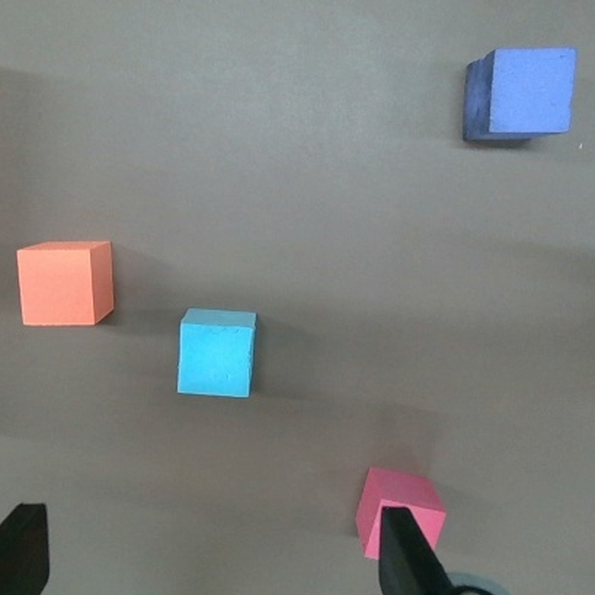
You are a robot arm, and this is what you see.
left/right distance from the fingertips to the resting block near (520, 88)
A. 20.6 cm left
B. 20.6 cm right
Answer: B
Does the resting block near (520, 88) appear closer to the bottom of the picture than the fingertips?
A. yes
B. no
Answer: B
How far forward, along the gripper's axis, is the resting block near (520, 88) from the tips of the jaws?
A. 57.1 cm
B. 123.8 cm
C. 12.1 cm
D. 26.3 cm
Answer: D
